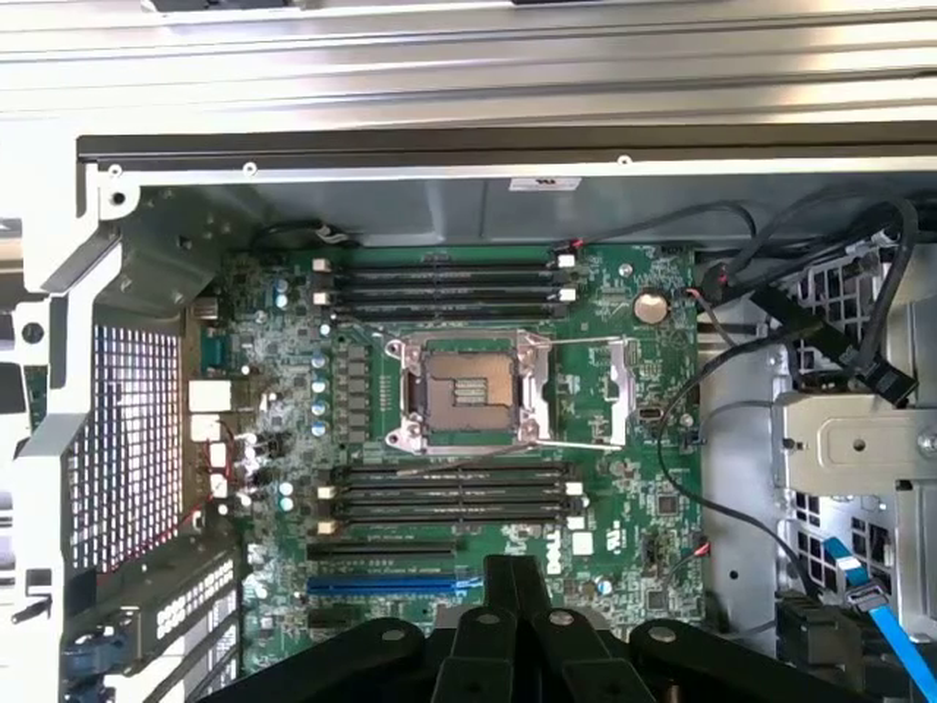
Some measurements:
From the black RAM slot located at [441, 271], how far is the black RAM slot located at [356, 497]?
Roughly 5.9 inches in a straight line.

